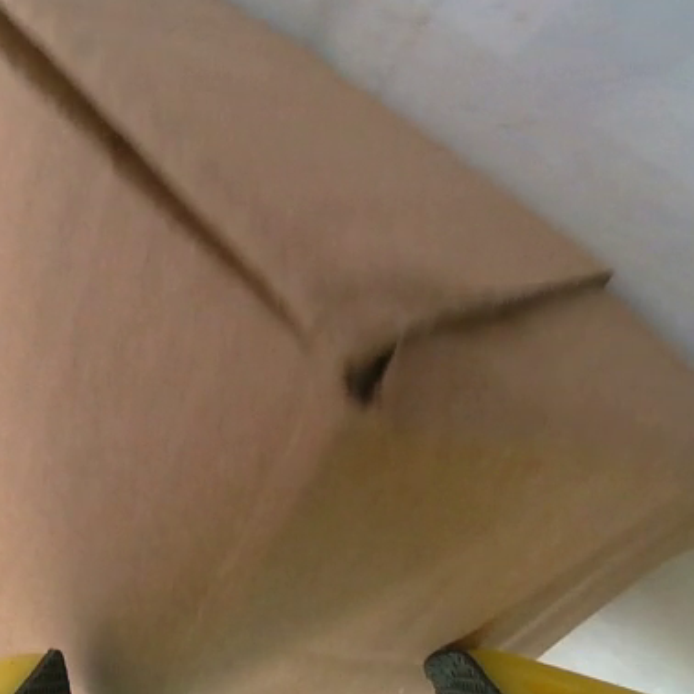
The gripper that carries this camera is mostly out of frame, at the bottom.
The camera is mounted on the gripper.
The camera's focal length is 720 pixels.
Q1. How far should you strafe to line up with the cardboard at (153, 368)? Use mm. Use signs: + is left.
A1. 11

